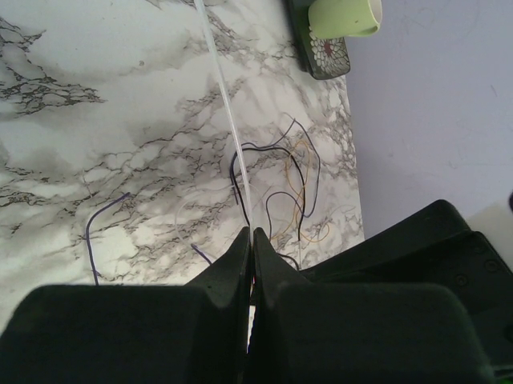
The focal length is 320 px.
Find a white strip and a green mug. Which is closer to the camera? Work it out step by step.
White strip: at (236, 139), depth ≈ 36.3 cm
Green mug: at (335, 19), depth ≈ 50.9 cm
Depths: 36.3 < 50.9
Closer to the camera: white strip
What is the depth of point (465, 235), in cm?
15.8
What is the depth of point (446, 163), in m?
0.665
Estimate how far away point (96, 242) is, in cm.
23.8
